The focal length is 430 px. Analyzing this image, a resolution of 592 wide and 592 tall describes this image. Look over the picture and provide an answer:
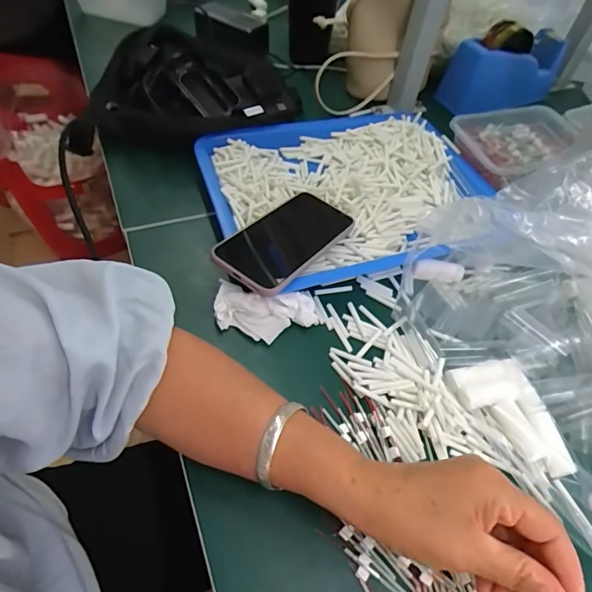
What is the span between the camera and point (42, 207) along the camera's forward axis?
3.593ft

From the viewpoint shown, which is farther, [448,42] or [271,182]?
[448,42]

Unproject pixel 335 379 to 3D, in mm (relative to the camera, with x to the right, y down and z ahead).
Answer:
(35, 73, 381)

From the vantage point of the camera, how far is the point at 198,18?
1.968 feet

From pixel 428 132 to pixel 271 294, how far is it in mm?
333

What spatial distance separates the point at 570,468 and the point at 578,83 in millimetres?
697

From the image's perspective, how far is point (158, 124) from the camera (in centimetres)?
48.1

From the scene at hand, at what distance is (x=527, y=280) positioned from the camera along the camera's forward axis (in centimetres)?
41.4

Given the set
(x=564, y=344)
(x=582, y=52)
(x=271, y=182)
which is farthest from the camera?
(x=582, y=52)

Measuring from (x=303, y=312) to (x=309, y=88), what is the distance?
1.183 feet

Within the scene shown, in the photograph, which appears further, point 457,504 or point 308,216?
point 308,216

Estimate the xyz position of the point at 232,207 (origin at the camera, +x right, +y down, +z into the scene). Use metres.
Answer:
(-0.067, -0.094, 0.457)

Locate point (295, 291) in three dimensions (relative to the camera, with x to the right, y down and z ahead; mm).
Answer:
(0, -5, 402)

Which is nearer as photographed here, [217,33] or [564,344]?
[564,344]

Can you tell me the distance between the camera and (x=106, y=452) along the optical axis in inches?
12.47

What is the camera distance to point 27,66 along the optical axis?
1.064m

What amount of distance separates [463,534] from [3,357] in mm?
268

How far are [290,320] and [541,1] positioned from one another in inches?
25.76

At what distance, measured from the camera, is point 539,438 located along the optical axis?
0.350 meters

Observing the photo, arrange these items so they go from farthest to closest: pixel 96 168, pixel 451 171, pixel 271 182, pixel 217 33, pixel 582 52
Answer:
1. pixel 96 168
2. pixel 582 52
3. pixel 217 33
4. pixel 451 171
5. pixel 271 182

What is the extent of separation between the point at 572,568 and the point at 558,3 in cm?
77.0

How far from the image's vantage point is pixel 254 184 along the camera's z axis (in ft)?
1.532

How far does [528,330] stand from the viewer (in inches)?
16.00
